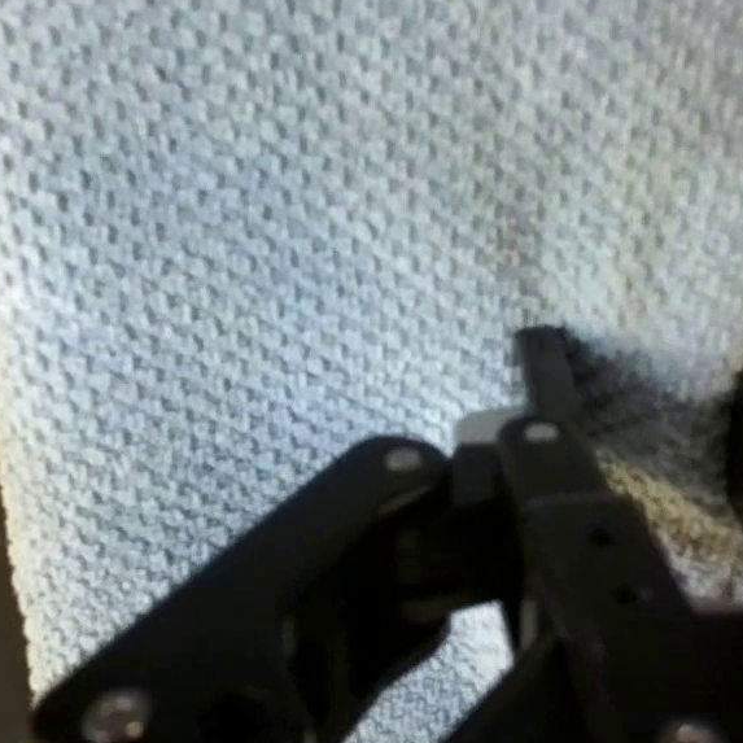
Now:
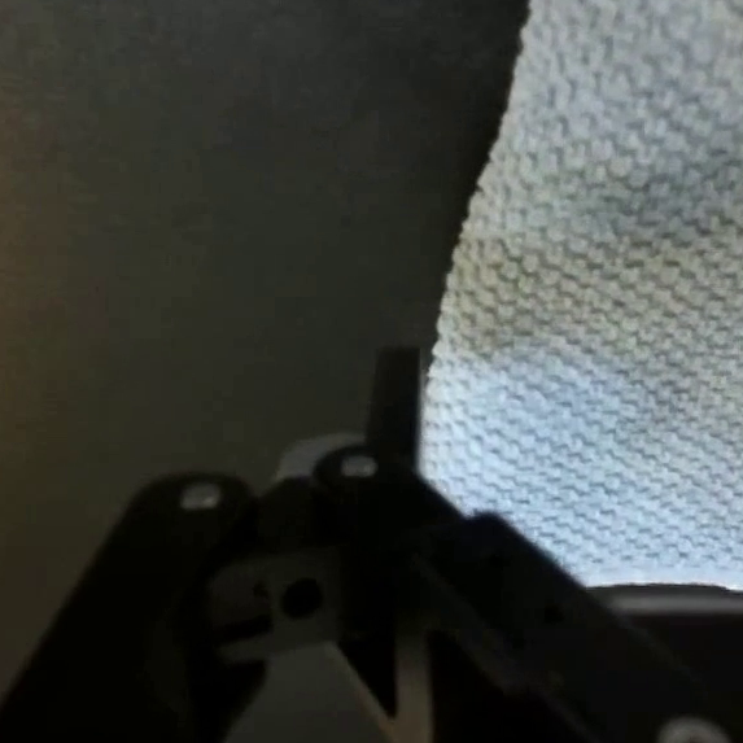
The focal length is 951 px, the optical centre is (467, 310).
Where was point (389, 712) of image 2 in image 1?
on the gripper
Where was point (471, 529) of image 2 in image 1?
on the gripper
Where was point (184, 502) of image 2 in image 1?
on the gripper
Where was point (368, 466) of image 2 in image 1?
on the gripper
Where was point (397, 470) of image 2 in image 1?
on the gripper
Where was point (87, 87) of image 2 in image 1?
out of view
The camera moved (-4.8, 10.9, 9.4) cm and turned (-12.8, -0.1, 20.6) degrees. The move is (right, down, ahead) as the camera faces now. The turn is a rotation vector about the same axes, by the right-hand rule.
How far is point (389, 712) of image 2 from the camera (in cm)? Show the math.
Match in image 1: it moves with the camera, so can't triangulate
Depth by eye ≈ 11.0 cm
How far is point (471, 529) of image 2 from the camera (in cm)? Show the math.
Match in image 1: it moves with the camera, so can't triangulate
Depth by eye ≈ 10.0 cm
